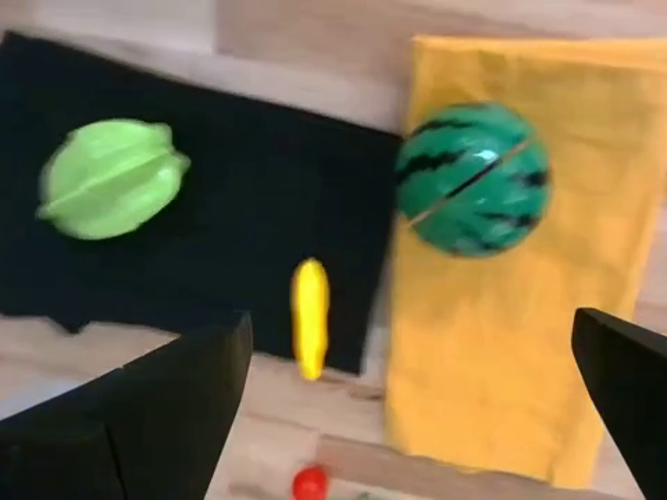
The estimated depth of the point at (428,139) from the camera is six inches.
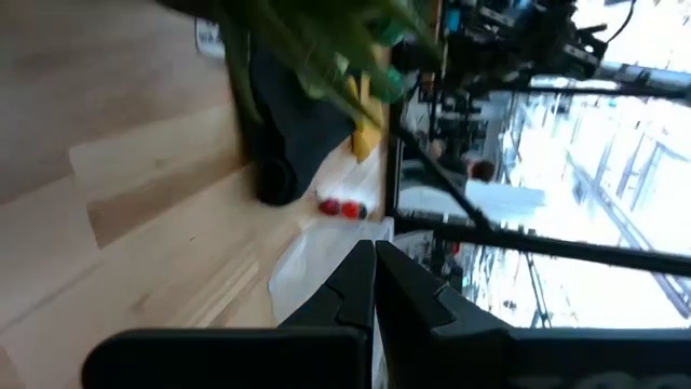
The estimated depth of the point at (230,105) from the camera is nine inches.
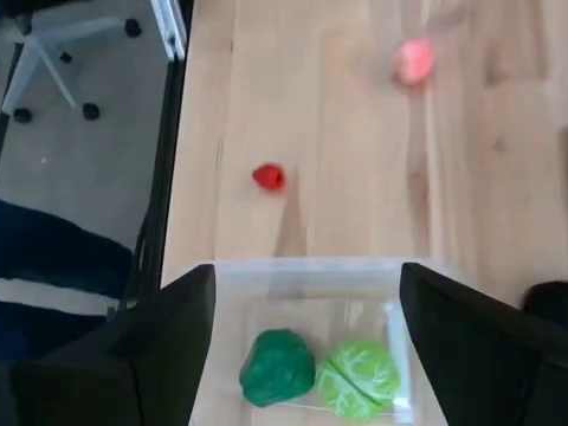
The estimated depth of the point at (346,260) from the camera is twelve inches.
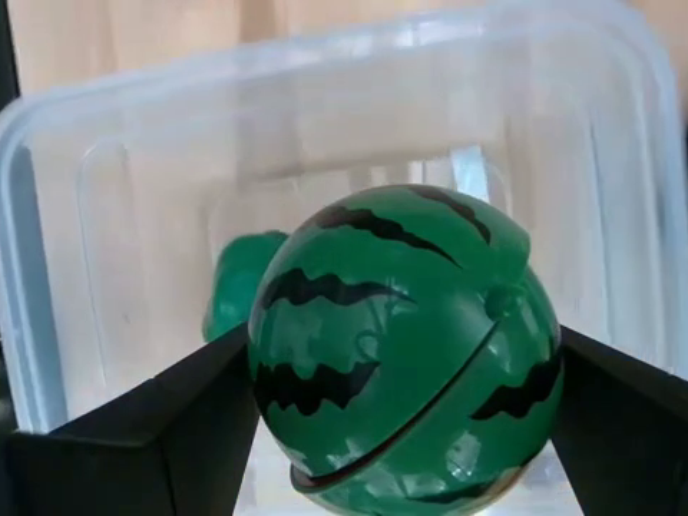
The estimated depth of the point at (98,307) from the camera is nine inches.
